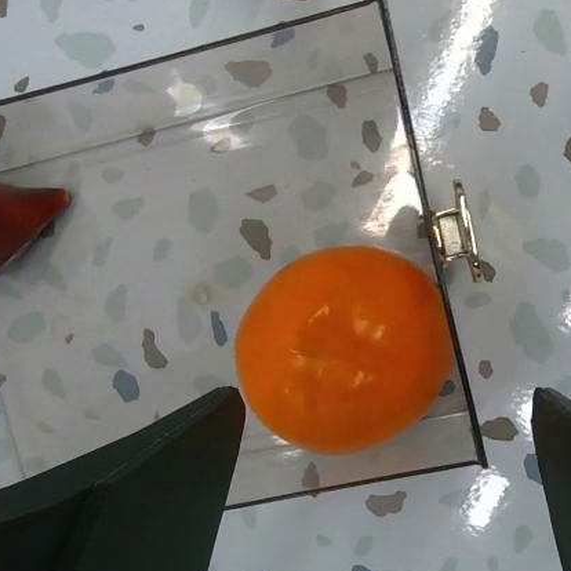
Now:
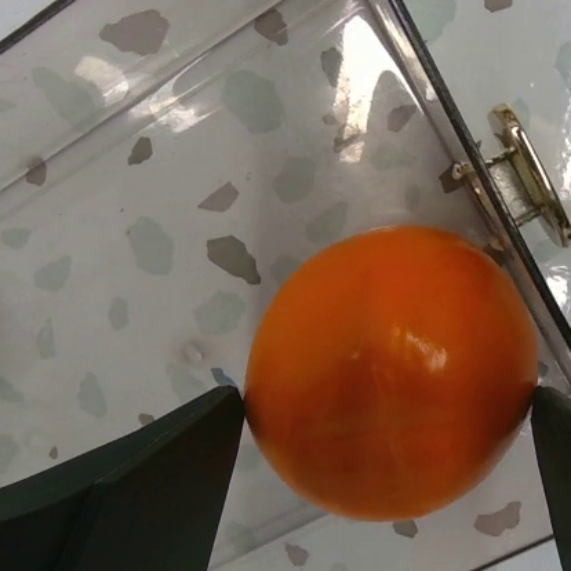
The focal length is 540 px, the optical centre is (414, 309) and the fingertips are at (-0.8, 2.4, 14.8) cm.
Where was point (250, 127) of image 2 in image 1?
[300, 153]
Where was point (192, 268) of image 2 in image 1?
[225, 234]
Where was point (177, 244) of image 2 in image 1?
[221, 215]
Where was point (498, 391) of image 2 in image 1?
[417, 373]
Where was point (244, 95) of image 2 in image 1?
[304, 131]
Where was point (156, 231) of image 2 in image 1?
[211, 201]
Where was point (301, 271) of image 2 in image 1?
[300, 259]
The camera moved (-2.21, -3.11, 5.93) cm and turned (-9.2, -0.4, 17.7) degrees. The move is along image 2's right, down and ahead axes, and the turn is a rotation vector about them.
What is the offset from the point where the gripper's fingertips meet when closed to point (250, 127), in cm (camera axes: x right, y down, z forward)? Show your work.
Match in image 1: (300, 153)
Lens distortion: small
Corrected for the turn = (300, 153) rotated by (9.2, 0.4, -17.7) degrees = (240, 101)
Shift in y = 101 - 127 = -26 px
Pixels from centre = 101 - 309 = -208 px
Depth = (focal length * move down - pixels from centre * move ahead) / shift = (540 * (-3.11) - (-208) * 5.93) / (-26) = (-1679.4 - (-1233.44)) / (-26) = -445.96 / (-26) = 17.2 cm
Right of the camera = (x - centre x) * depth / focal length = (250 - 414) * 17.2 / 540 = -5.2 cm
Down from the camera = (y - centre y) * depth / focal length = (127 - 309) * 17.2 / 540 = -5.8 cm
From the fingertips = (right, down, depth) - fingertips = (-5.2, -5.8, 17.2) - (-0.8, 2.4, 14.8) = (-4.4, -8.2, 2.4) cm
Would closing now pinch that exact spot? no
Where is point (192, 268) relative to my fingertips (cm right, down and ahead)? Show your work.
Match in image 1: (225, 234)
Lens distortion: small
Corrected for the turn = (225, 234) rotated by (9.2, 0.4, -17.7) degrees = (197, 208)
Shift in y = 208 - 268 = -60 px
Pixels from centre = 208 - 309 = -101 px
Depth = (focal length * move down - pixels from centre * move ahead) / shift = (540 * (-3.11) - (-101) * 5.93) / (-60) = (-1679.4 - (-598.93)) / (-60) = -1080.47 / (-60) = 18.0 cm
Right of the camera = (x - centre x) * depth / focal length = (192 - 414) * 18.0 / 540 = -7.4 cm
Down from the camera = (y - centre y) * depth / focal length = (268 - 309) * 18.0 / 540 = -1.4 cm
From the fingertips = (right, down, depth) - fingertips = (-7.4, -1.4, 18.0) - (-0.8, 2.4, 14.8) = (-6.6, -3.8, 3.2) cm
Would closing now pinch that exact spot? no
